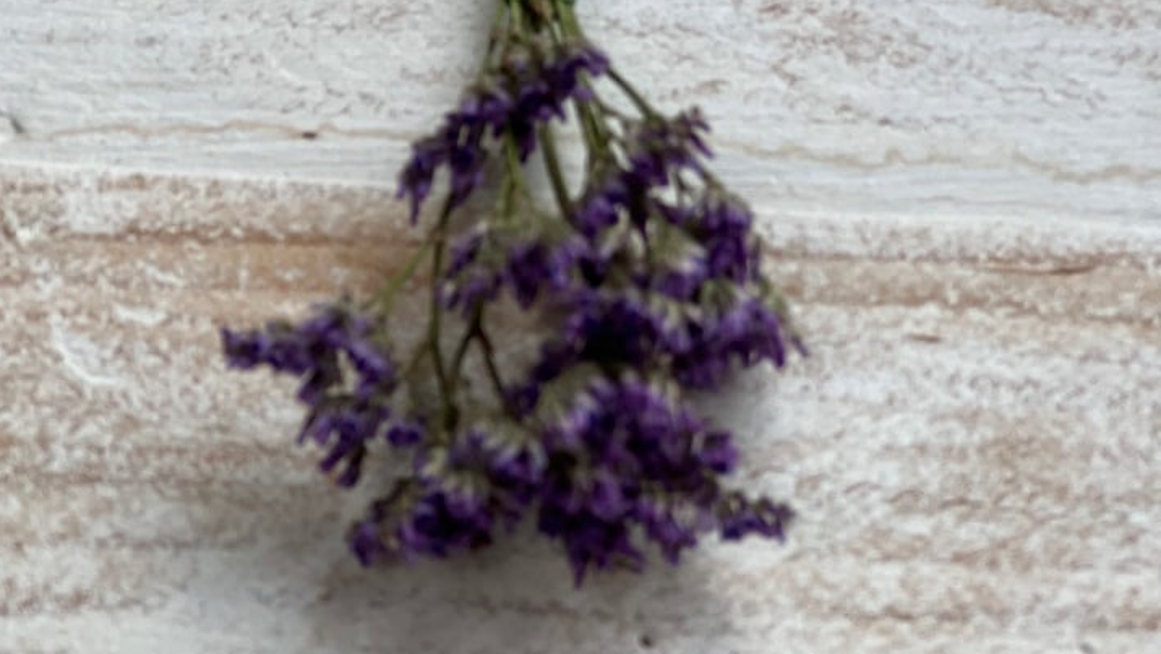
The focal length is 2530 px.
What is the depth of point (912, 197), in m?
0.243
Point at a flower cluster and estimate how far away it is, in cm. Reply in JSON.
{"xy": [548, 327], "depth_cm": 23.7}
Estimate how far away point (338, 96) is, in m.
0.242
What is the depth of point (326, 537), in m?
0.237
